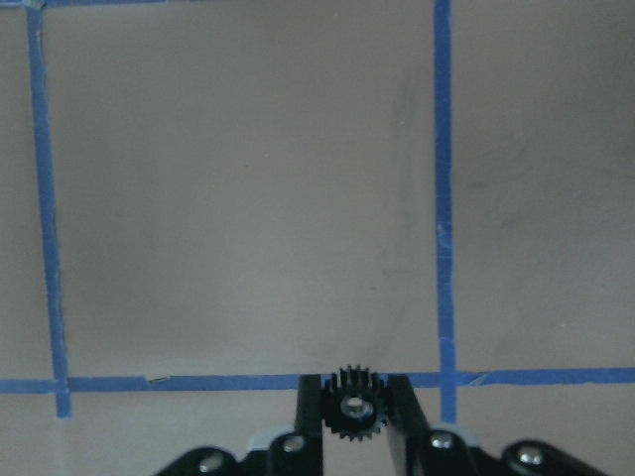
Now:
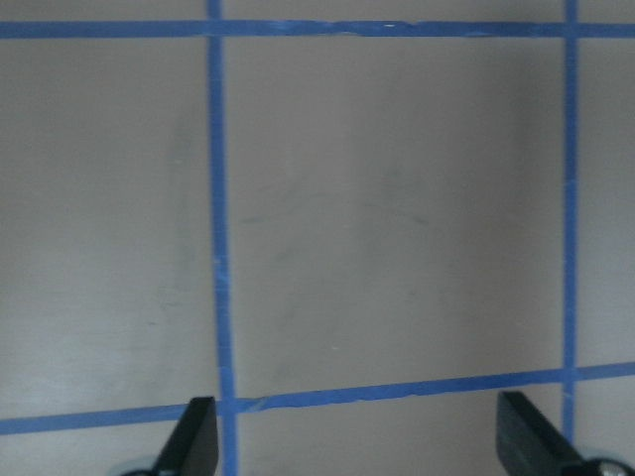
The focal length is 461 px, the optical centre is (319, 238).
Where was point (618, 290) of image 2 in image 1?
out of view
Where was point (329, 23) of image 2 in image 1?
out of view
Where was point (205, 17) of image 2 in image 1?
out of view
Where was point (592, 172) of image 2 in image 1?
out of view
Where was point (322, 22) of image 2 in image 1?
out of view
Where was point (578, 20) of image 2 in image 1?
out of view
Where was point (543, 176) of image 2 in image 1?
out of view
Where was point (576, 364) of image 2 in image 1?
out of view
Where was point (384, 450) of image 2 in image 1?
out of view
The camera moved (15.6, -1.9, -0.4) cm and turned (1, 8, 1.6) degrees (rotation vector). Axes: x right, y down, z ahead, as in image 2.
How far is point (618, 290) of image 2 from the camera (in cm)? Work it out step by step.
Same point in image 1: out of view, so can't triangulate
Depth ~ 33.1 cm
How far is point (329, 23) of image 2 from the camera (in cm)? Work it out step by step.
Same point in image 1: out of view, so can't triangulate
Depth ~ 29.6 cm
